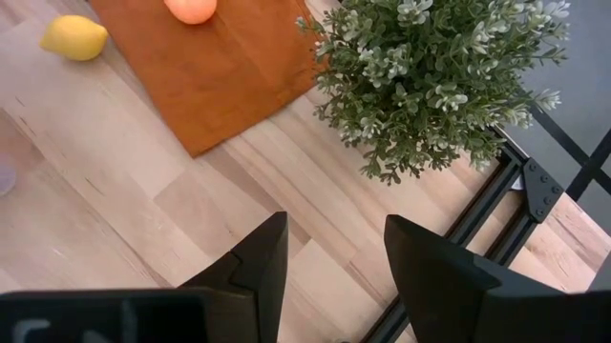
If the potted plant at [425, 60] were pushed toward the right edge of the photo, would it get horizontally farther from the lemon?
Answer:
yes
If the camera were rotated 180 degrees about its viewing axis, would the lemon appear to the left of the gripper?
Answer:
no
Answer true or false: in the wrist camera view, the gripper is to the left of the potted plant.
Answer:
true
